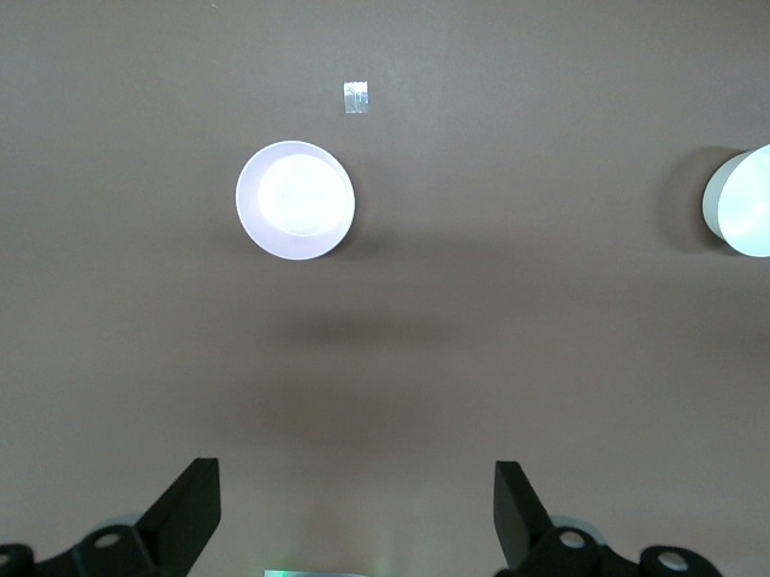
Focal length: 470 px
Tell me how the hand must move, in its own frame, to be at the pink bowl at (295, 201). Answer: Left: 0.094 metres, up: 0.133 metres and forward: 0.365 metres
Would a 0.22 metres advance of the TCP along its approach vector fall short of the tape at (356, 97)? Reply YES or NO. Answer: YES
How far is the tape at (356, 97) laterally from where the fingertips are? Answer: Left: 0.024 metres
